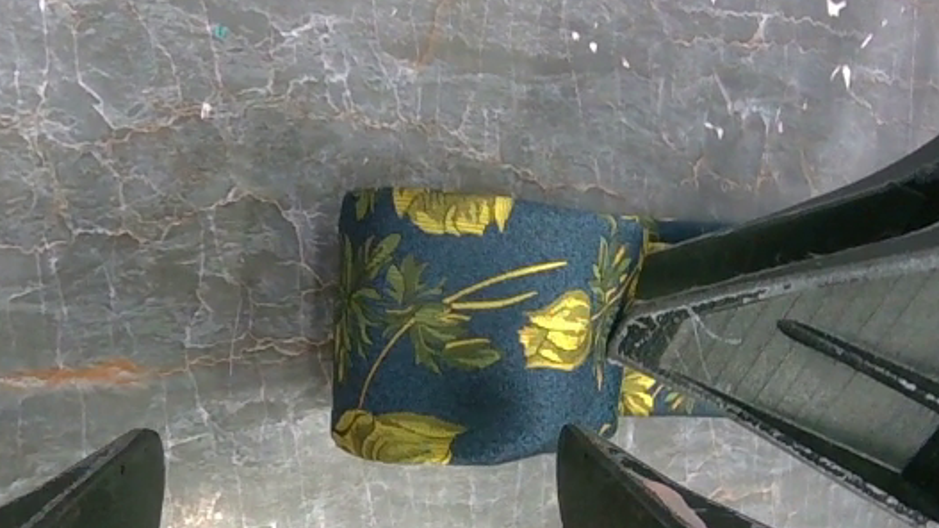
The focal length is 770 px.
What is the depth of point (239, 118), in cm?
18.4
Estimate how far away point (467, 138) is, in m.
0.214
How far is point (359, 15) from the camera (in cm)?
19.6
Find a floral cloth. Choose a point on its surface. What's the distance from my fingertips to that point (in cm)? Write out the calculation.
Where the fingertips would meet: pixel (356, 446), depth ≈ 14.9 cm
Floral cloth: pixel (489, 280), depth ≈ 15.9 cm
Ahead = object depth - fingertip depth = 15.9 - 14.9 = 1.0 cm
Right of the fingertips ≈ 2.7 cm
Down from the fingertips ≈ -3.3 cm
Total distance = √(ahead² + right² + down²) = √(1.0² + 2.7² + (-3.3)²) = 4.4 cm
